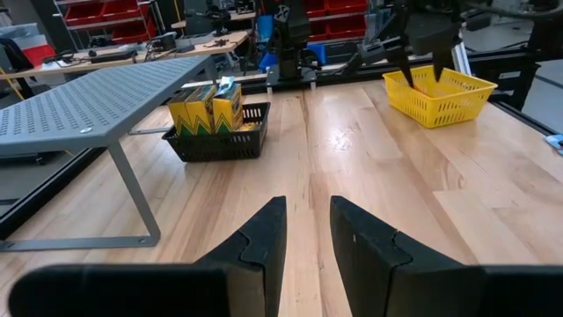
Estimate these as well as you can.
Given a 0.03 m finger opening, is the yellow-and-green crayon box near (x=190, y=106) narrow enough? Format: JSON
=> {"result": false}
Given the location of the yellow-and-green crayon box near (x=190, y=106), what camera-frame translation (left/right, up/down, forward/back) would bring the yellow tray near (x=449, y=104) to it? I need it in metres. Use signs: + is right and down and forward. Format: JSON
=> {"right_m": -0.386, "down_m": 0.006, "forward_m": -0.017}
